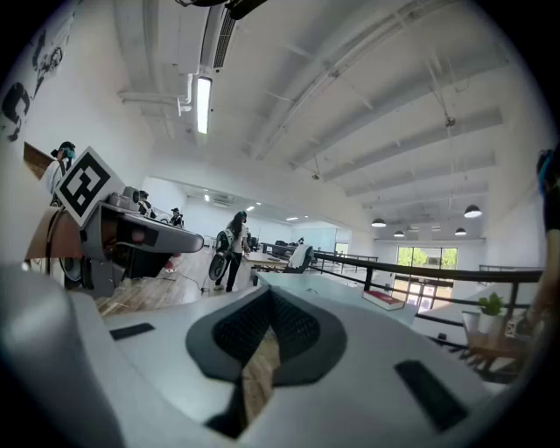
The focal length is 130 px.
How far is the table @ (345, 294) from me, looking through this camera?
roughly 0.93 m
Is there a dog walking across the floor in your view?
No, I don't see a dog anywhere in view.
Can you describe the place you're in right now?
I'm in a large, bright indoor space with white walls, a high white ceiling with exposed beams and a wood-look floor. Several people are around, some standing by equipment or tables on the left, and a dark railing runs along the right. Beyond the railing, windows look out on greenery, and dome-shaped lamps hang from the ceiling.
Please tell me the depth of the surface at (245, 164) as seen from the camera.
roughly 3.72 m
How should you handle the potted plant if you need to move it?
I should grip it by the pot rather than the leaves and keep it upright.
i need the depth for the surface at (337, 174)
roughly 4.34 m
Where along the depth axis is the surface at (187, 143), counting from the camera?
roughly 3.06 m
